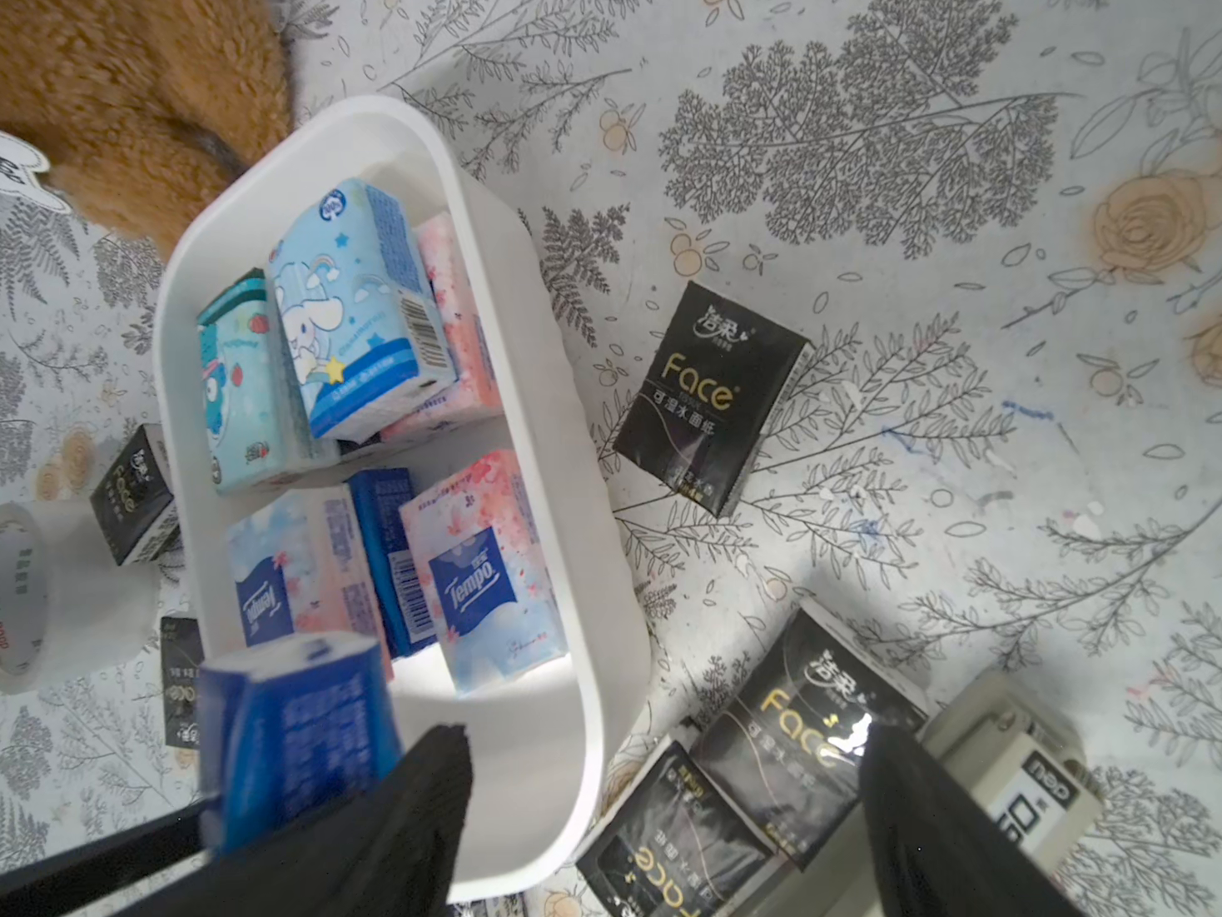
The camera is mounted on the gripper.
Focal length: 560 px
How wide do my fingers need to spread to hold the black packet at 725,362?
About 0.044 metres across.

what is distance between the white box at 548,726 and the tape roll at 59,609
About 0.287 metres apart.

